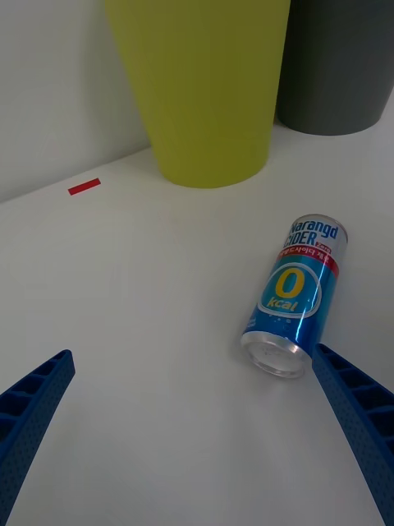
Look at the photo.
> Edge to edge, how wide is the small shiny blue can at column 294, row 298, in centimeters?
I'd say 4.8 centimeters.
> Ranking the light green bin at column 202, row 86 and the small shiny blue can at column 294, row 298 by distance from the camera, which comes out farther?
It's the light green bin.
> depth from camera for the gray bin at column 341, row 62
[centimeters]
Around 40.1 centimeters.
